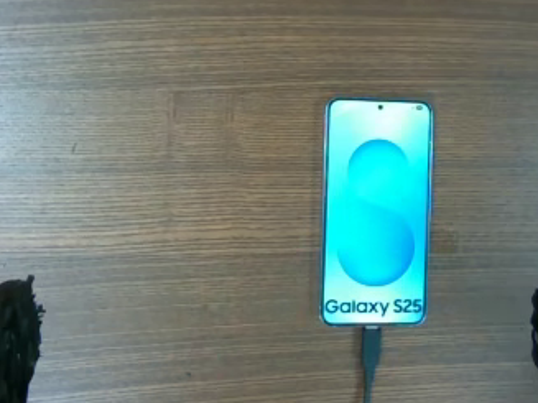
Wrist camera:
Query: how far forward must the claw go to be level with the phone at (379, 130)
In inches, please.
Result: 9.4 inches
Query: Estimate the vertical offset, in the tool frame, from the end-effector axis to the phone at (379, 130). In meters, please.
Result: down 0.084 meters
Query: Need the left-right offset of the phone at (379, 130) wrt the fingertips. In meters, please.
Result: right 0.053 meters
